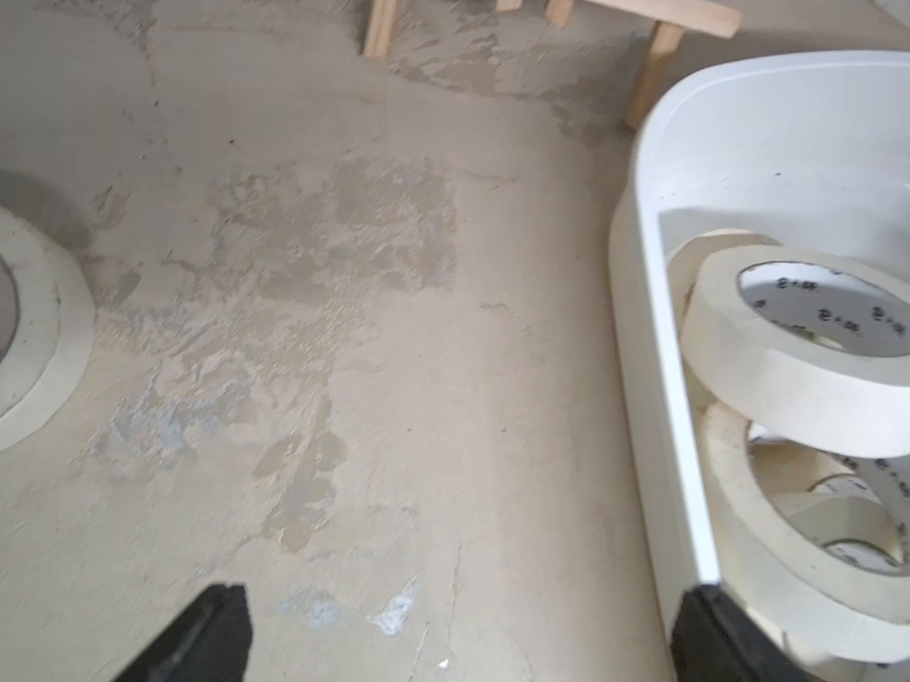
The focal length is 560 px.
toward the art tape roll at (847, 328), the camera-relative depth direction for the masking tape roll at (869, 616): farther
The gripper lines up with the art tape roll at (847, 328) by moving to the right.
Increasing the gripper's distance from the masking tape roll at (869, 616) requires a lateral move to the left.
The way the masking tape roll at (869, 616) must go, vertically in the frame, to land at the art tape roll at (847, 328) is up.
